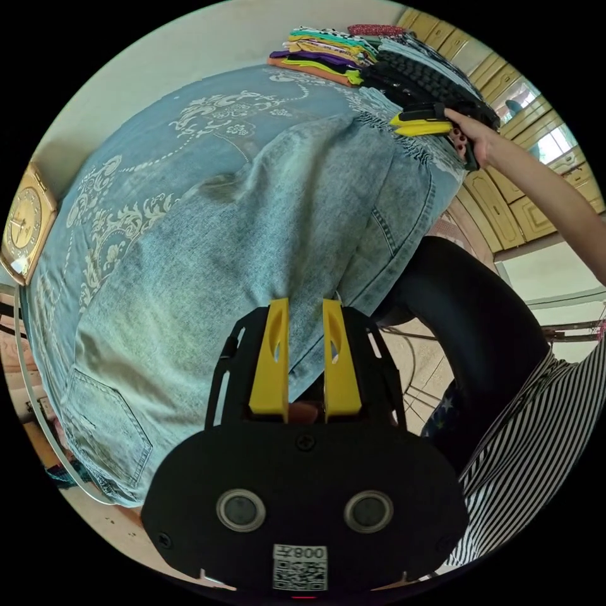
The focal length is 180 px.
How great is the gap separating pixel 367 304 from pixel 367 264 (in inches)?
1.91

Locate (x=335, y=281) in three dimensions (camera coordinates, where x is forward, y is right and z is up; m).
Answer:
(0.195, 0.031, 0.030)

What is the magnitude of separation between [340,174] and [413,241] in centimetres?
14.0

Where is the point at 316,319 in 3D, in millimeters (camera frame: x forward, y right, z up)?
(186, 10, -11)

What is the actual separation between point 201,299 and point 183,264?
0.043m

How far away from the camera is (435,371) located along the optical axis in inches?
34.45

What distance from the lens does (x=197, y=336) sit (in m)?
0.163

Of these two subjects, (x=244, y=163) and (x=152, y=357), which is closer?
(x=152, y=357)

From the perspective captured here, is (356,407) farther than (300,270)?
No

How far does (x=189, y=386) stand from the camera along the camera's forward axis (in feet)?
0.529

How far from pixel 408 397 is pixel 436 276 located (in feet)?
3.074

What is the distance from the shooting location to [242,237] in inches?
6.90

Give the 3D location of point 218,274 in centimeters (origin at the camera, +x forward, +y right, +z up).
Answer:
(16.8, -9.2, 3.4)

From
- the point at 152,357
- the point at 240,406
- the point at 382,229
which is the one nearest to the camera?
the point at 240,406

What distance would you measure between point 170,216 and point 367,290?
0.249m

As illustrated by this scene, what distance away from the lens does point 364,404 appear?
6.3 cm

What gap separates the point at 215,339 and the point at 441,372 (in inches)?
48.48

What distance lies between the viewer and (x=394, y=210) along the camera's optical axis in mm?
218

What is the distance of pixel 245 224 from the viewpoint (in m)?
0.176

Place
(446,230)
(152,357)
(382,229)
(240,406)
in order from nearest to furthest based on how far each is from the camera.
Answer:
(240,406) < (152,357) < (382,229) < (446,230)

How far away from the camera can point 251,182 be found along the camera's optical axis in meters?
0.181

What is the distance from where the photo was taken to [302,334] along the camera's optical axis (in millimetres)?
184

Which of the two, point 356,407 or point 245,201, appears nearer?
point 356,407
